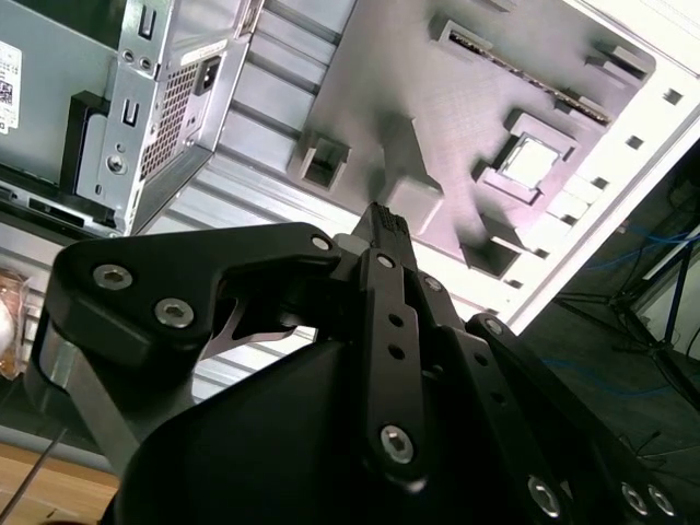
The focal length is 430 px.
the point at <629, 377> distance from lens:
1643 mm
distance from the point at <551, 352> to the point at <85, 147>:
1672 mm
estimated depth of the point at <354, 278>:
117 mm
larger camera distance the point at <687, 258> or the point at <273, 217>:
The point at <687, 258>
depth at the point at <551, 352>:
1574 mm
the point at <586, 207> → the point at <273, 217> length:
282 mm
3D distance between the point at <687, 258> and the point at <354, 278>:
1364 mm
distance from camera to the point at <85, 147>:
195 mm
